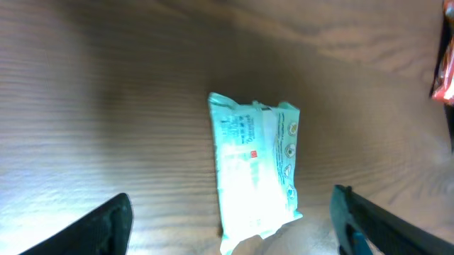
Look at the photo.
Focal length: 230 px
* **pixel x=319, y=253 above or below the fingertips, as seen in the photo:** below
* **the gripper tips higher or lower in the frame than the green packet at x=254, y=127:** lower
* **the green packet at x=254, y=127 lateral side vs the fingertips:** right
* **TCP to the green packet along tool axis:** 9.0 centimetres
